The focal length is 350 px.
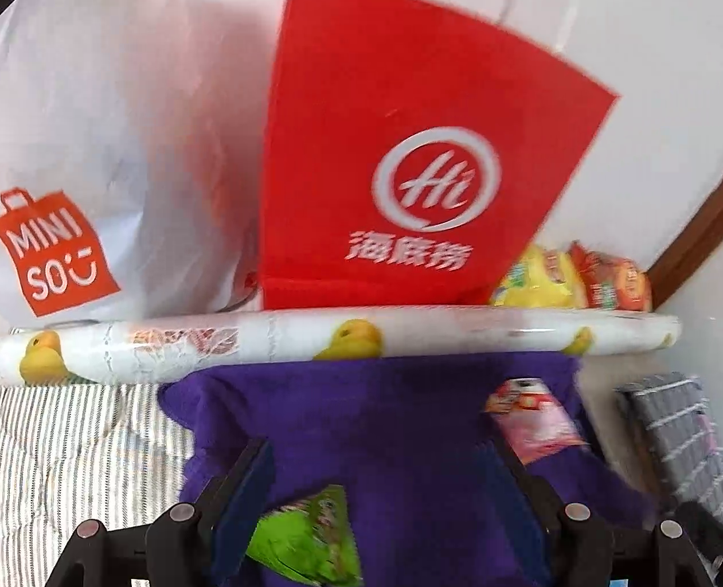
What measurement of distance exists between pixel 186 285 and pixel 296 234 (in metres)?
0.089

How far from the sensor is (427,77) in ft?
0.545

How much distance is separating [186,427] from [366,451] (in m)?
0.134

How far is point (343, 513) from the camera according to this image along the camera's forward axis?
19.9 cm

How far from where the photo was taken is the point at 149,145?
150 millimetres

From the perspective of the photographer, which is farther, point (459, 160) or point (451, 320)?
point (451, 320)

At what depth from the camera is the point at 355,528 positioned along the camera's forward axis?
0.197 m

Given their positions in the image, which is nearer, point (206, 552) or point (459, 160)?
point (206, 552)

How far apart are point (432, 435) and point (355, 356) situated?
88mm

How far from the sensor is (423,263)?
0.921 ft

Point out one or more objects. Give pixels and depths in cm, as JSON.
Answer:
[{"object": "orange chip bag", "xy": [615, 282], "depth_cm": 42.2}, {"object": "pink snack packet", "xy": [535, 417], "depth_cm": 23.3}, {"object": "purple cloth", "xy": [414, 439], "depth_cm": 25.0}, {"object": "green snack packet", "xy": [311, 543], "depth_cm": 14.3}, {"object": "red paper bag", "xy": [414, 153], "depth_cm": 20.4}, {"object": "yellow chip bag", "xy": [540, 282], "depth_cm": 36.5}]

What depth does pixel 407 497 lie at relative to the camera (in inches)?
8.60

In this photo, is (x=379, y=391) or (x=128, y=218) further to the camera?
(x=379, y=391)

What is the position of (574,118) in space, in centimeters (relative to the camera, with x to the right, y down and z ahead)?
(14.1, -12.7, 18.8)

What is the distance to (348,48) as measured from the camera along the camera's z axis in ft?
0.489

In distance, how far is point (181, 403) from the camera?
22.0 centimetres

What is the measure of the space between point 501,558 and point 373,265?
25.0cm

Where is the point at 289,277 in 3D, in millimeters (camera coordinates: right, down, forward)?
(-57, -13, 274)
